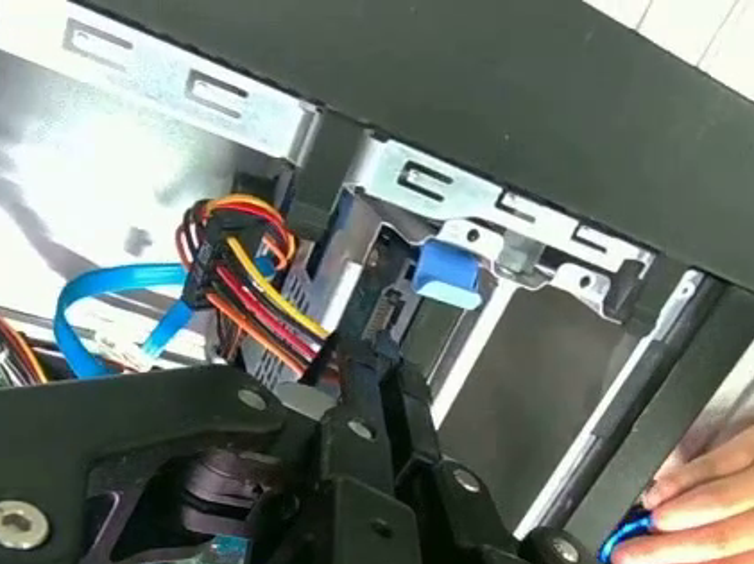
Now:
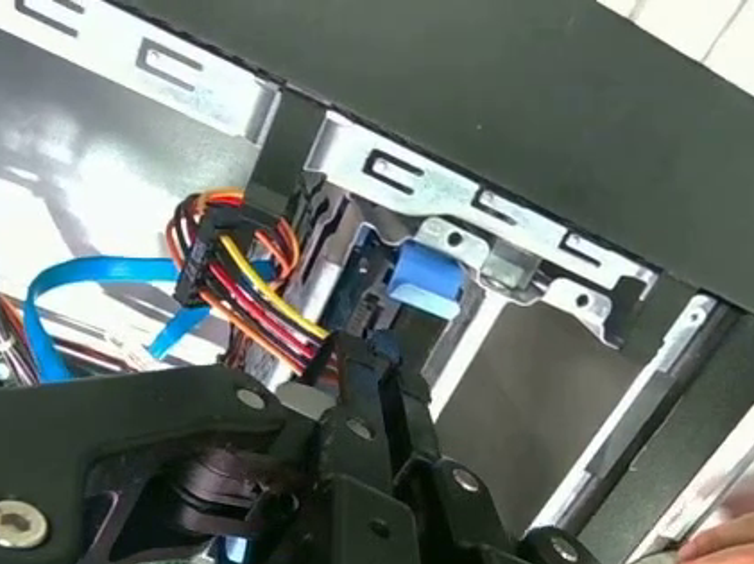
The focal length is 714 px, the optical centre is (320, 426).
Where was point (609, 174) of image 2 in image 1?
[618, 171]
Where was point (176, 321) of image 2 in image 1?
[169, 318]
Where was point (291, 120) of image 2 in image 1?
[329, 139]
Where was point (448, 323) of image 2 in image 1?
[463, 311]
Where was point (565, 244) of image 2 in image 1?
[576, 235]
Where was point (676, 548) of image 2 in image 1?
hidden
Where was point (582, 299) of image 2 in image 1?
[585, 281]
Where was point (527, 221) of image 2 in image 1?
[544, 217]
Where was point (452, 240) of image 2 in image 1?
[470, 237]
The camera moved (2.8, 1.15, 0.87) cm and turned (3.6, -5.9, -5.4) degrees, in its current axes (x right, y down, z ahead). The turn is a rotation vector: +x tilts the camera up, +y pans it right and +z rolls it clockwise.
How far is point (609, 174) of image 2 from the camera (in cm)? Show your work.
In image 1: (618, 171)
Lens distortion: small
With the camera's turn undone = (618, 171) rotated by (-3.6, 5.9, 5.4) degrees = (723, 242)
Disparity in x = 723 − 609 = 114 px
Pixels from centre = 723 − 320 = 403 px
Depth = (focal length × move right − pixels from centre × move ahead) ÷ disparity = (714 × 2.8 − 403 × 0.87) ÷ 114 = (1999.2 − 350.61) ÷ 114 = 1648.59 ÷ 114 = 14.5 cm
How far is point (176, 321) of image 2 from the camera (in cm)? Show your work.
In image 1: (169, 318)
Lens distortion: small
With the camera's turn undone = (169, 318) rotated by (-3.6, 5.9, 5.4) degrees = (254, 355)
Disparity in x = 254 − 176 = 78 px
Pixels from centre = 254 − 320 = -66 px
Depth = (focal length × move right − pixels from centre × move ahead) ÷ disparity = (714 × 2.8 − (-66) × 0.87) ÷ 78 = (1999.2 − (-57.42)) ÷ 78 = 2056.62 ÷ 78 = 26.4 cm
